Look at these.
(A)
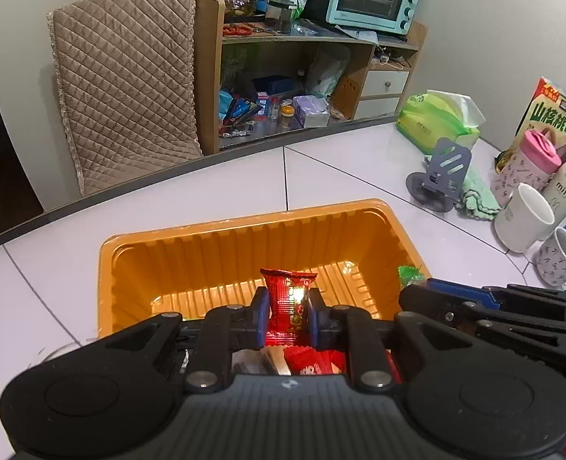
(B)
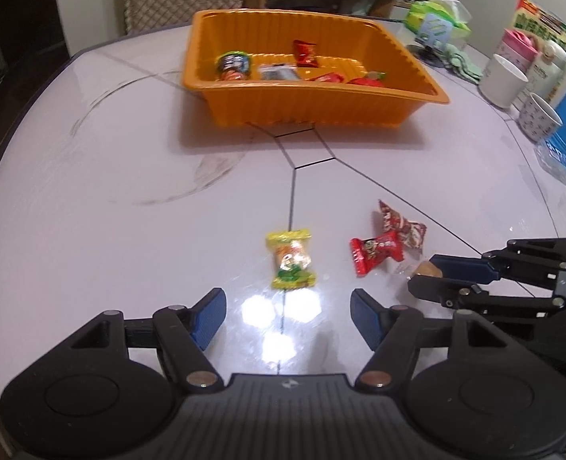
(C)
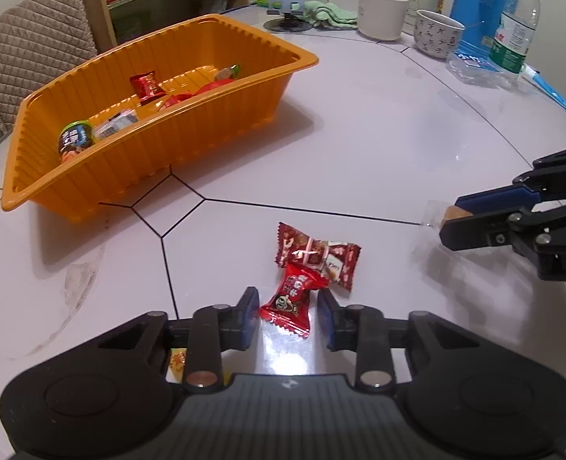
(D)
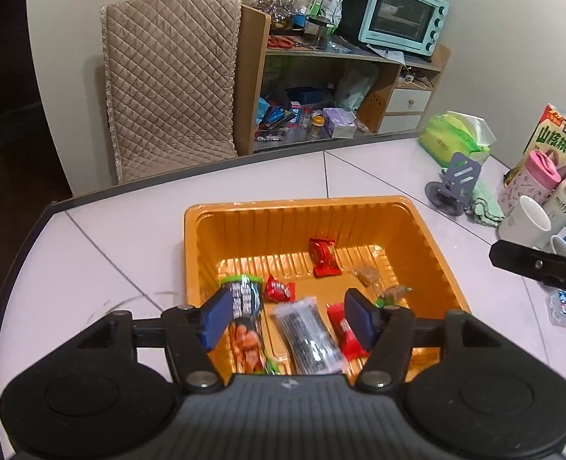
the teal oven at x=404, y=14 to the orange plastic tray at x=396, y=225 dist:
106.5 cm.
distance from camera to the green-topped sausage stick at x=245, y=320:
27.1 cm.
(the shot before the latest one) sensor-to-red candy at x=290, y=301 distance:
16.5 cm.
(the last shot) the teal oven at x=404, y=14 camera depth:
88.6 cm.
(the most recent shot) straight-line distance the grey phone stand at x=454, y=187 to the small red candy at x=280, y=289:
34.6 cm.
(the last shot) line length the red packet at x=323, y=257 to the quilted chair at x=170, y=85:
79.3 cm.
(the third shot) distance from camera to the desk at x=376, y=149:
25.3 cm.
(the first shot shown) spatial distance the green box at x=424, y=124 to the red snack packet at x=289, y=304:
47.8 cm.
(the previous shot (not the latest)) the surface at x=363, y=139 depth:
26.1 cm.
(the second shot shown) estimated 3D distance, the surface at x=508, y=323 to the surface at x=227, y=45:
43.5 cm.
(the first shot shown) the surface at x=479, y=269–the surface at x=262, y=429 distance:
40.5 cm.
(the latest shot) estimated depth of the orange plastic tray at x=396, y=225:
36.3 cm.
